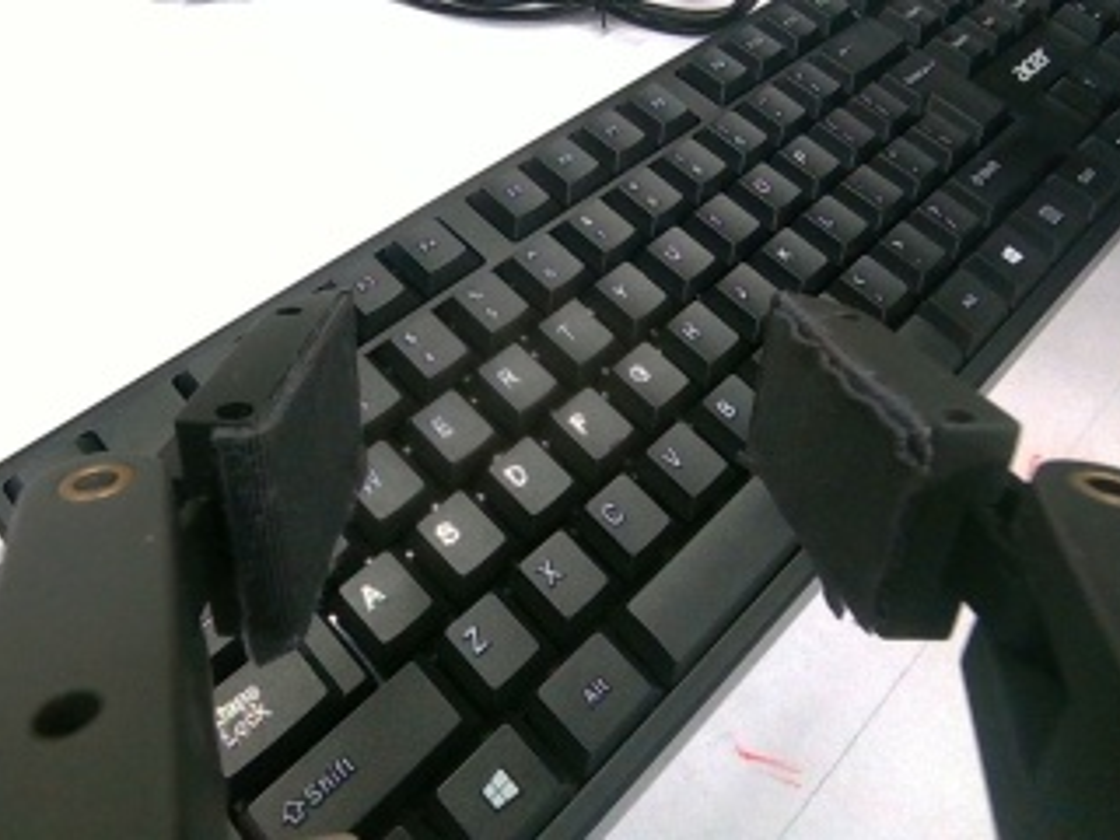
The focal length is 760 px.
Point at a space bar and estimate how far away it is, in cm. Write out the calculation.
Pixel: (712, 579)
Endpoints: (679, 552), (739, 611)
Size in the image = √((739 − 679)² + (611 − 552)²) = 84 px
Real size ≈ 1.6 cm
Distance from the camera = focal length × real size / size in the image = 760 × 1.6 / 84 = 14.5 cm
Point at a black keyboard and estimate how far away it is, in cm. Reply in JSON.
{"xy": [897, 155], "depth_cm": 21.3}
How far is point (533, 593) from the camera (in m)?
0.15
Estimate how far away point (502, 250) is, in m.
0.19
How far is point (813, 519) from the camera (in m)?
0.10
